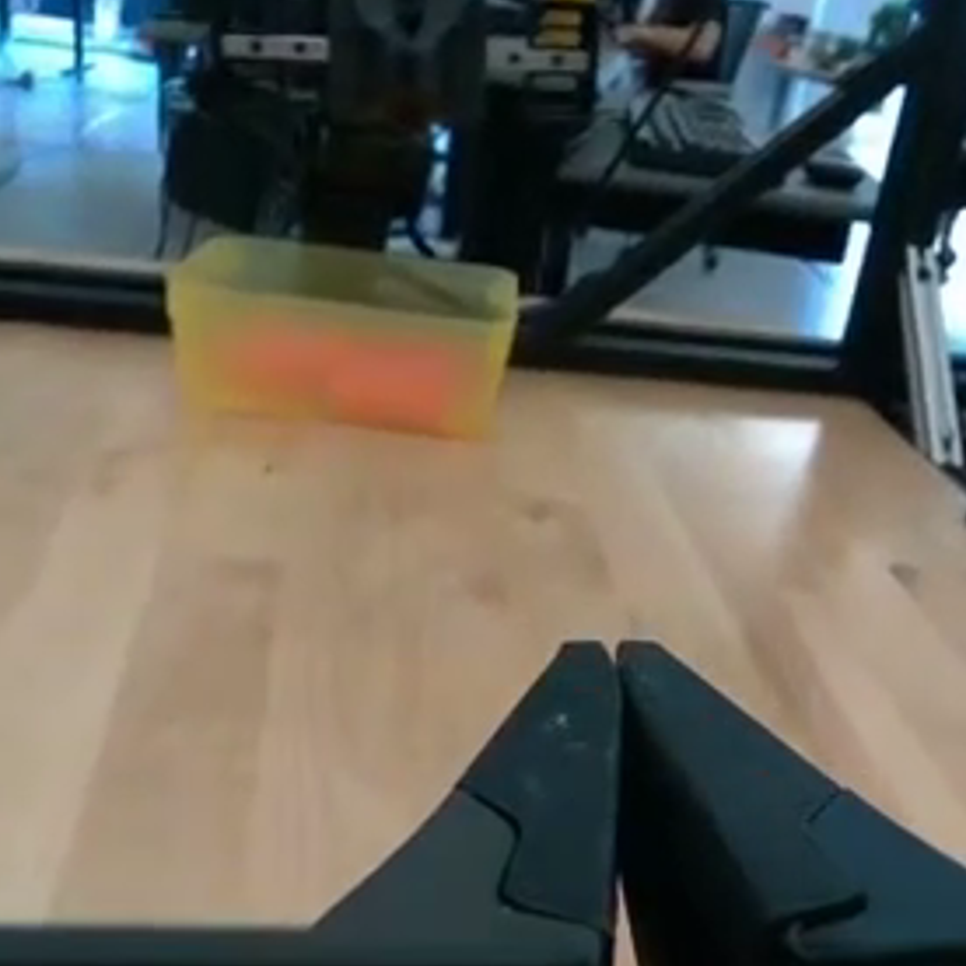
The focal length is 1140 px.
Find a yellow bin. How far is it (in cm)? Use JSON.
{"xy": [330, 334], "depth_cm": 56.5}
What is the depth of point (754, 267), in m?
1.145
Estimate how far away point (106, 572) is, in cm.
43.9
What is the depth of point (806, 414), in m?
0.725
